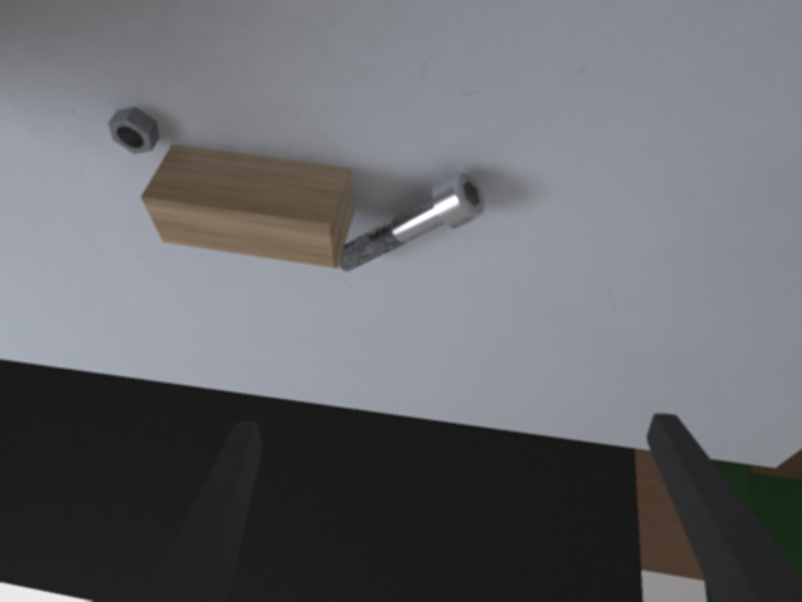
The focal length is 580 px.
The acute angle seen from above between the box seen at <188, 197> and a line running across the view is 1°.
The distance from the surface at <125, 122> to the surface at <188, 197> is 3.1 cm.
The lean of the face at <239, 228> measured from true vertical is 90°.
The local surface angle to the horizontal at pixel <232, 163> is 90°.
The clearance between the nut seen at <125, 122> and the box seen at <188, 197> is 0.4 cm.
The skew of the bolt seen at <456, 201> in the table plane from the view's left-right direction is 44°.
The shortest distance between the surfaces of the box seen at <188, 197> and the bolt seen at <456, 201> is 0.5 cm.
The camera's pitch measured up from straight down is 56°.
